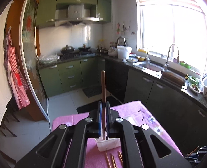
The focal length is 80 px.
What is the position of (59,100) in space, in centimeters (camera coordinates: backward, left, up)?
(-158.4, 93.8, -36.0)

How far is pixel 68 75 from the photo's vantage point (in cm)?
158.9

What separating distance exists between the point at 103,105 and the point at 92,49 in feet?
7.345

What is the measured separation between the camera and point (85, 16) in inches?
62.57

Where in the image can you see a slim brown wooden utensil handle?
(103, 86)

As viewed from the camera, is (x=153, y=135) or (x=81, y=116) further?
(x=81, y=116)

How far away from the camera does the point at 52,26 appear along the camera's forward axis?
4.312 feet

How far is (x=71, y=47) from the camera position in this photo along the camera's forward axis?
1537 millimetres

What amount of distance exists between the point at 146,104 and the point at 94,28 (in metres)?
2.188

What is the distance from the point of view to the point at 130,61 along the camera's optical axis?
1181 millimetres

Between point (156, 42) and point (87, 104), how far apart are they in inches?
69.91

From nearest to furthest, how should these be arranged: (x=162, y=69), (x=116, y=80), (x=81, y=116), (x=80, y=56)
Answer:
1. (x=81, y=116)
2. (x=162, y=69)
3. (x=116, y=80)
4. (x=80, y=56)

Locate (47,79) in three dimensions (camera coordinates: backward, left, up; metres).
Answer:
(-1.355, 1.104, 0.091)

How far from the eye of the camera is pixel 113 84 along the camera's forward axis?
1530 millimetres

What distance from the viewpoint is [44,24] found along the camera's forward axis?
3.224 feet

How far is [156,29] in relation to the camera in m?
1.056

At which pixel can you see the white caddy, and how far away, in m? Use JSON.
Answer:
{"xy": [108, 144], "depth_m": 0.219}

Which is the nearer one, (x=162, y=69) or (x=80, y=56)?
(x=162, y=69)

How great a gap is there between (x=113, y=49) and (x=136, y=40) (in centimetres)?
52.1
